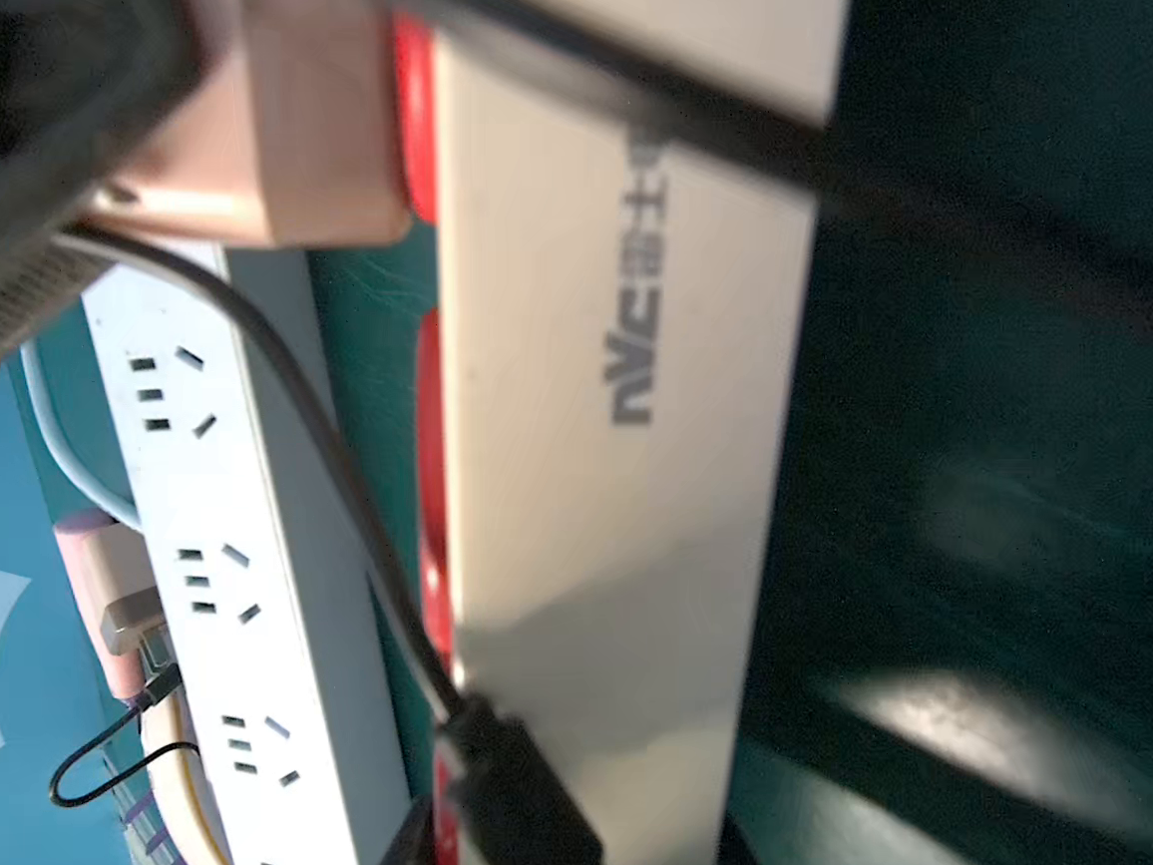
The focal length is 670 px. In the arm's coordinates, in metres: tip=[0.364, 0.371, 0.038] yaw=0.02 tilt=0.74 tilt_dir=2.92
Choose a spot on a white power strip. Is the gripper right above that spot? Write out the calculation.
White power strip: pixel (248, 534)
Spot straight below the gripper: (587, 852)
Gap right in the image ≈ -0.093 m
Gap up in the image ≈ 0.019 m
Image right, in the arm's axes = (cos(yaw), sin(yaw)) = (cos(0.02), sin(0.02)) = (1.000, 0.020)
Image up, in the arm's axes = (-sin(yaw), cos(yaw)) = (-0.020, 1.000)
Move = gap right × image right + gap up × image up = -0.093 × (1.000, 0.020) + 0.019 × (-0.020, 1.000) = (-0.093, 0.017) m
Target = tip + move = (0.364, 0.371) + (-0.093, 0.017) = (0.271, 0.388) m
Length of the move = √((-0.093)² + 0.017²) = 0.095 m
Lined up (within 0.02 m)? 0.095 ≥ 0.02, so no
